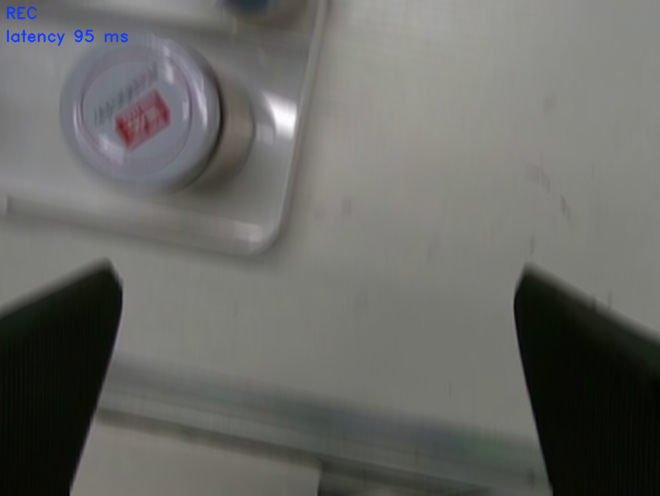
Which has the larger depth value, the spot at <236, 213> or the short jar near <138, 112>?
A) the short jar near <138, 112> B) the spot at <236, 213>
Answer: B
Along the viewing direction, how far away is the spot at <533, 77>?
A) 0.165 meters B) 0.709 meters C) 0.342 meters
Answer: C
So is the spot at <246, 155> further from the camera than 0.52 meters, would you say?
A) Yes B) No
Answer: B
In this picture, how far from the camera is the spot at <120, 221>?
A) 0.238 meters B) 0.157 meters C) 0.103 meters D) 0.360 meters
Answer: D
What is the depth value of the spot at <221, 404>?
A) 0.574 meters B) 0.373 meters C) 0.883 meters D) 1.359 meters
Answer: B
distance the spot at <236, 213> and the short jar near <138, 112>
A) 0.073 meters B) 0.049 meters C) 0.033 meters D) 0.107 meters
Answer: D
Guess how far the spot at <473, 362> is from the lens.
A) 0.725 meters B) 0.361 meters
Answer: B
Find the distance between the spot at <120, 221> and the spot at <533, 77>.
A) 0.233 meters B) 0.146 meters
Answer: A
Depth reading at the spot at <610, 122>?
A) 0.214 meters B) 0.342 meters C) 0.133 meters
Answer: B
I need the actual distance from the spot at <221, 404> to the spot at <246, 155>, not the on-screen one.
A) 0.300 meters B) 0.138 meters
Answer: B
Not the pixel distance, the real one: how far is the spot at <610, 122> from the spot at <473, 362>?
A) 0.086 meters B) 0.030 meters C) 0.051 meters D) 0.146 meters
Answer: D
